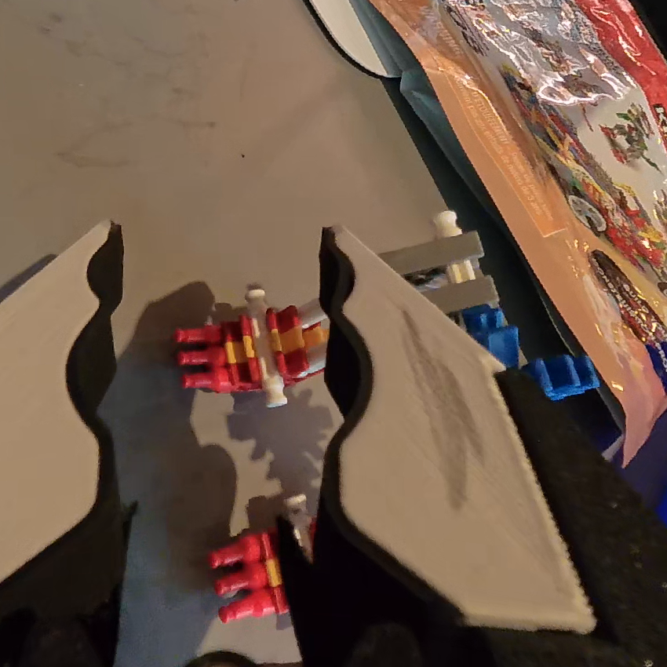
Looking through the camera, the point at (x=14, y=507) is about 2.7 in away.
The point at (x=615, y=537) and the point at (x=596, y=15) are 19.1 in apart.
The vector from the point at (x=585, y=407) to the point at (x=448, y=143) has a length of 5.0 in.
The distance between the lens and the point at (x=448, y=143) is 11.0 in.
